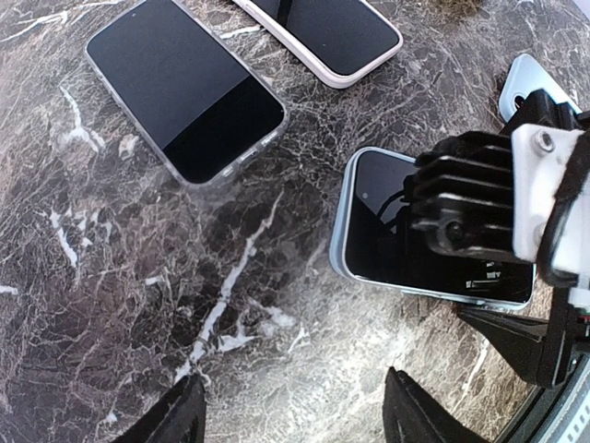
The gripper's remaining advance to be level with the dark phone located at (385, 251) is 0.072 meters.
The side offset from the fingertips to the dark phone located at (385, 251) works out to 0.046 meters to the right.
